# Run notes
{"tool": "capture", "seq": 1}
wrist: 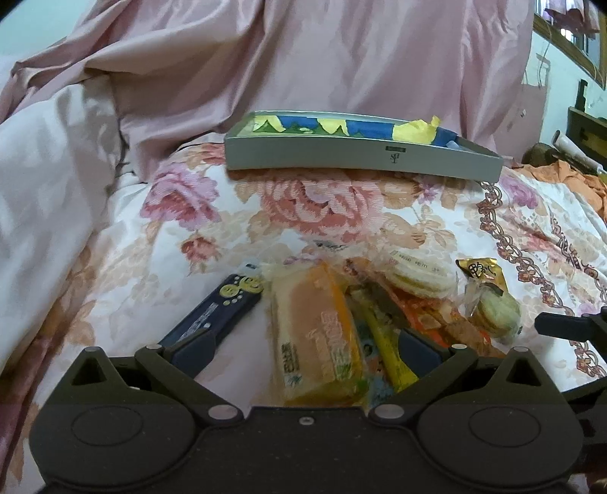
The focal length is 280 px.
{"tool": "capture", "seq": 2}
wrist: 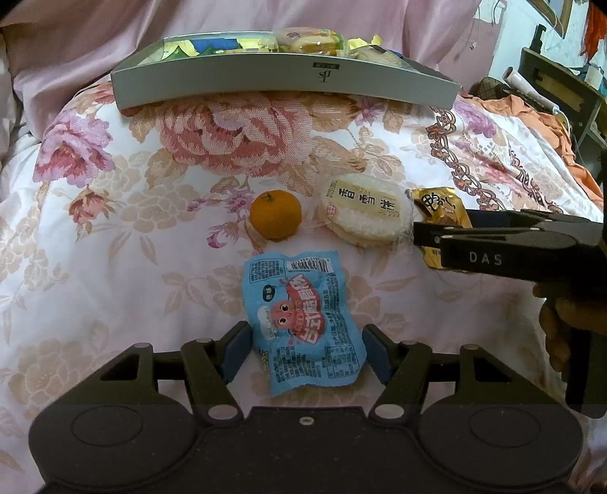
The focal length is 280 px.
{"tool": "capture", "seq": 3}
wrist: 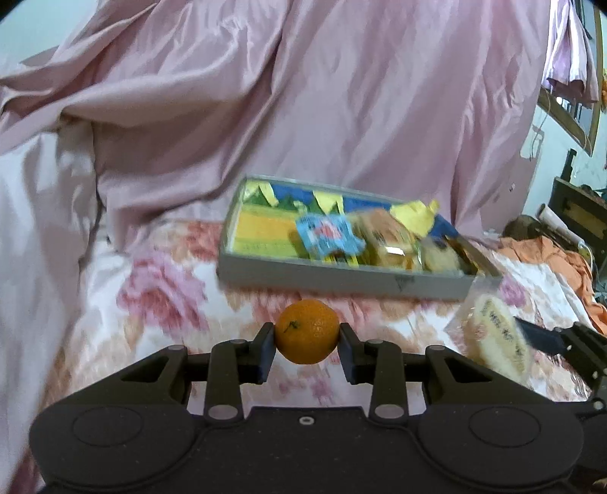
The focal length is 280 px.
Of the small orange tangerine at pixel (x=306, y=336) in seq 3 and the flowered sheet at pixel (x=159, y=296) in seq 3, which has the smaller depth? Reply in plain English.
In the comparison between the small orange tangerine at pixel (x=306, y=336) in seq 3 and the flowered sheet at pixel (x=159, y=296) in seq 3, the closer to the camera is the small orange tangerine.
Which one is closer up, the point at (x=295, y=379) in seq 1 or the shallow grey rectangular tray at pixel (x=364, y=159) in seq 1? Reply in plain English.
When the point at (x=295, y=379) in seq 1 and the shallow grey rectangular tray at pixel (x=364, y=159) in seq 1 are compared by distance to the camera, the closer is the point at (x=295, y=379) in seq 1.
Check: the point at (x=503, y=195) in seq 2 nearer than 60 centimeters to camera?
Yes
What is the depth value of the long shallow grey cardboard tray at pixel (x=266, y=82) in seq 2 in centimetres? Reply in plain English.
Looking through the camera, the long shallow grey cardboard tray at pixel (x=266, y=82) in seq 2 is about 20 centimeters away.
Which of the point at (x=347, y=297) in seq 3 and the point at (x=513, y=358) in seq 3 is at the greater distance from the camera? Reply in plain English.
Of the point at (x=347, y=297) in seq 3 and the point at (x=513, y=358) in seq 3, the camera is farther from the point at (x=347, y=297) in seq 3.
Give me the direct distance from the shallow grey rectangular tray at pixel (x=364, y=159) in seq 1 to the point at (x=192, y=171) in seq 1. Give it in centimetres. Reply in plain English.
The shallow grey rectangular tray at pixel (x=364, y=159) in seq 1 and the point at (x=192, y=171) in seq 1 are 20 centimeters apart.
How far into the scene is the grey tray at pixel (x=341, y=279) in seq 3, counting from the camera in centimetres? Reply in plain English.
Along the camera's viewing axis, the grey tray at pixel (x=341, y=279) in seq 3 is 27 centimeters out.
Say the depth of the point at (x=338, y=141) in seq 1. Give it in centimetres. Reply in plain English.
Seen from the camera, the point at (x=338, y=141) in seq 1 lies at a depth of 27 centimeters.
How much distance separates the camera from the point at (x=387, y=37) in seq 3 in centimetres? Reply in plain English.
The point at (x=387, y=37) in seq 3 sits 41 centimeters from the camera.
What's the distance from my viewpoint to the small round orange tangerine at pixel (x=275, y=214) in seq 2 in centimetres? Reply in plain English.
The z-distance from the camera to the small round orange tangerine at pixel (x=275, y=214) in seq 2 is 19 centimeters.
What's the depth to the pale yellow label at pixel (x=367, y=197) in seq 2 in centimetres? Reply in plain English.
The pale yellow label at pixel (x=367, y=197) in seq 2 lies at roughly 21 centimeters from the camera.
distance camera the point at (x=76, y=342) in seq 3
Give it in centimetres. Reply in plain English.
By my estimate, the point at (x=76, y=342) in seq 3 is 20 centimeters from the camera.
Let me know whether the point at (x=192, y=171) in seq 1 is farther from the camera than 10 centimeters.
Yes
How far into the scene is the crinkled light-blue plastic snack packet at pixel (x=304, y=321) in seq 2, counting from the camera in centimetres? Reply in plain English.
Looking through the camera, the crinkled light-blue plastic snack packet at pixel (x=304, y=321) in seq 2 is about 15 centimeters away.
